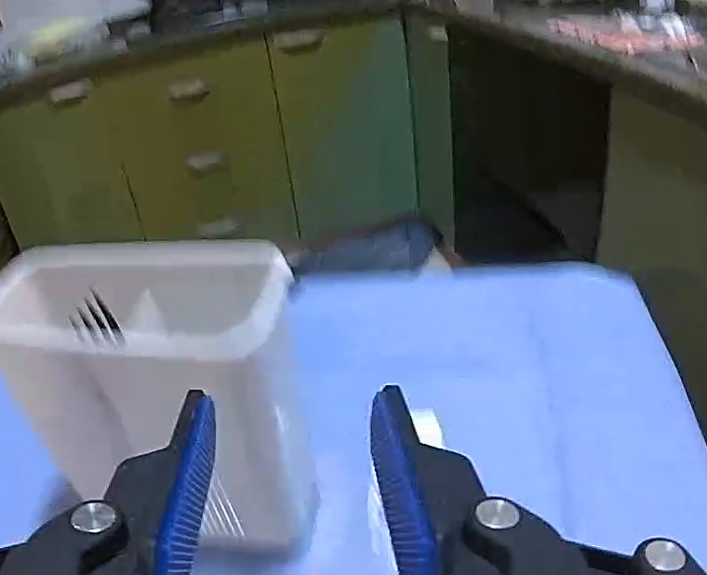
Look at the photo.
### Tell me the distance from the viewpoint to point (112, 307).
(a) 22.8 inches (b) 10.5 inches
b

### distance from point (132, 13) to point (151, 282)?
(a) 325.0 inches (b) 156.1 inches (c) 75.0 inches
c

### does the camera sit more than 40 inches from point (132, 13)
(a) Yes (b) No
a

### How much distance separates the camera from point (361, 573)?
(a) 6.2 inches (b) 10.7 inches
b

### Along the viewing direction, how far away is point (107, 510)?
(a) 4.3 inches (b) 3.0 inches
b

### distance from camera to point (151, 282)?
(a) 17.3 inches (b) 30.0 inches (c) 10.0 inches (d) 5.8 inches
c

### how far is point (647, 450) from point (112, 307) in real life
(a) 49.5 inches (b) 12.4 inches (c) 24.8 inches (d) 98.6 inches
b

### Give me the depth of point (502, 325).
(a) 30.7 inches (b) 16.6 inches (c) 57.1 inches
b

